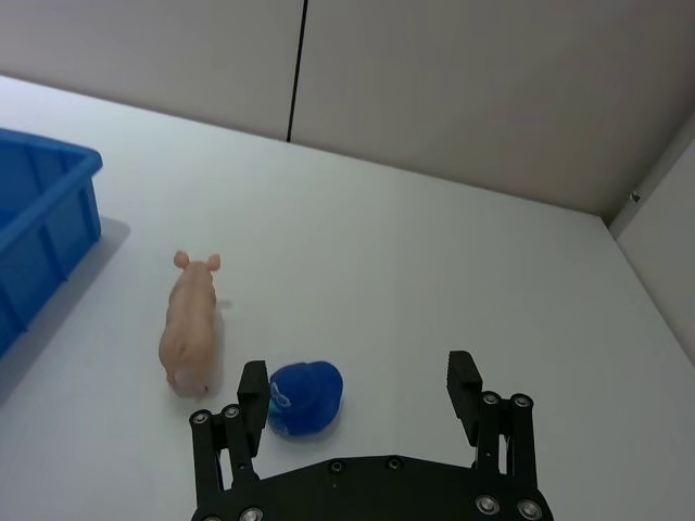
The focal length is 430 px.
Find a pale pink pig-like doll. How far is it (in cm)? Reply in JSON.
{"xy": [187, 344], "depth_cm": 24.1}
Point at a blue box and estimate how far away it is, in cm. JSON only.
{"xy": [49, 217], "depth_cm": 26.8}
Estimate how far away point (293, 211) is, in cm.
43.7
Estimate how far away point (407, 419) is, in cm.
28.7
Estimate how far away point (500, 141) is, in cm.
52.3
